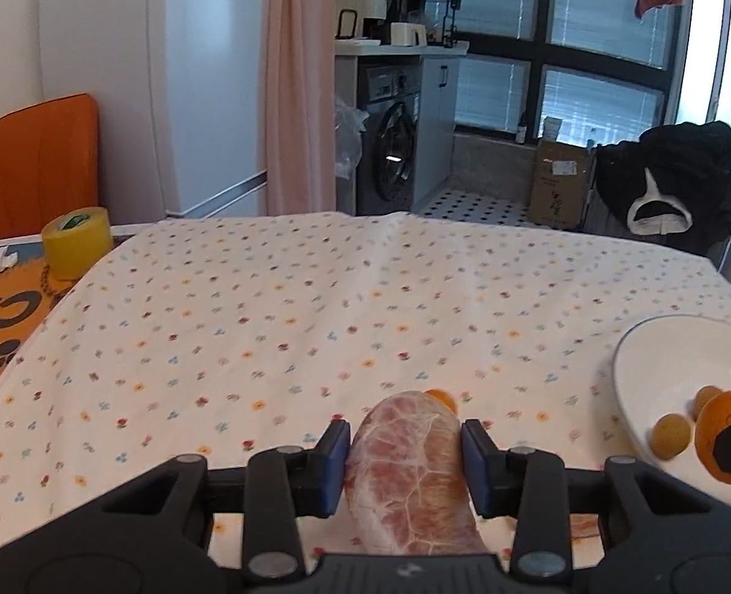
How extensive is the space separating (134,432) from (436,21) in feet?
9.20

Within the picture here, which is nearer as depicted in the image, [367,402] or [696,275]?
[367,402]

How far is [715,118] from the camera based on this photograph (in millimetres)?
1353

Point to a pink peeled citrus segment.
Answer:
(410, 477)

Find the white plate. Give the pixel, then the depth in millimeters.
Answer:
(696, 348), 277 millimeters

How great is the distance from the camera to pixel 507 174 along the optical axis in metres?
2.62

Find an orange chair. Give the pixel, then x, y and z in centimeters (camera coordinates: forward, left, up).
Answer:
[37,163], at (84.2, 78.0, 32.1)

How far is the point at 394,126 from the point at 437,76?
0.61 metres

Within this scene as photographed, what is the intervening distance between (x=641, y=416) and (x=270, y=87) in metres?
1.11

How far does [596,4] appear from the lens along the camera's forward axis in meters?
1.98

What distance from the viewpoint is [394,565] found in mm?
57

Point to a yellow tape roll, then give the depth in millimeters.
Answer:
[77,243], 399 millimeters

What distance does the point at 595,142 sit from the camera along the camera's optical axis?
7.880ft

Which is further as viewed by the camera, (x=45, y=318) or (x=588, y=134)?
(x=588, y=134)

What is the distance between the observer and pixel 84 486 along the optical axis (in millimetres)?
199

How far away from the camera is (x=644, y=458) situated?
19.0cm

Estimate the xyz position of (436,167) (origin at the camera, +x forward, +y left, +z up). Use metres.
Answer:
(2.510, -0.389, 0.734)

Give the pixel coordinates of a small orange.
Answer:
[442,398]

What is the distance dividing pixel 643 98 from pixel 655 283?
8.027 ft

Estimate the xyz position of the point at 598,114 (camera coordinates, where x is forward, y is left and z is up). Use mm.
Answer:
(2333, -1358, 1119)

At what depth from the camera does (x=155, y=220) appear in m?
0.95

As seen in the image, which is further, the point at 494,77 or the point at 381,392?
the point at 494,77
